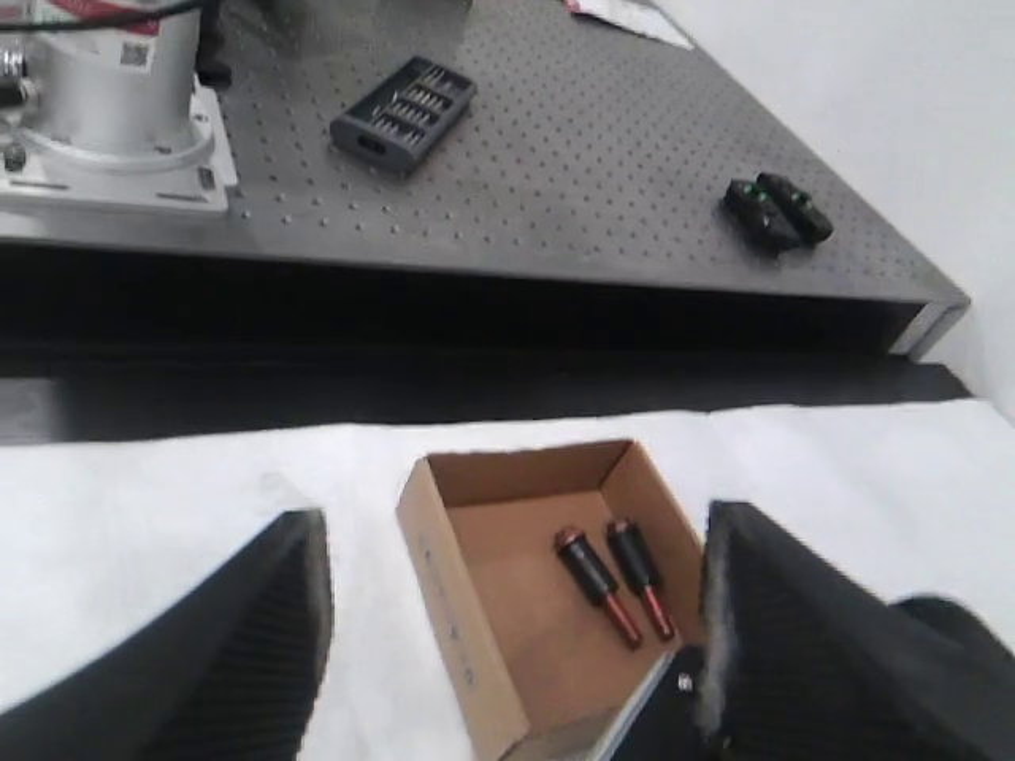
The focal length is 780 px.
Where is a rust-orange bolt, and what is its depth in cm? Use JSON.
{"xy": [579, 555], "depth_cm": 45.1}
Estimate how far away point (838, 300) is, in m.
0.734
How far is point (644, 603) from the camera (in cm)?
45.2
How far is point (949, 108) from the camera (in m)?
0.853
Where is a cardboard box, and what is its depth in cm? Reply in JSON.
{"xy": [541, 666], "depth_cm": 40.9}
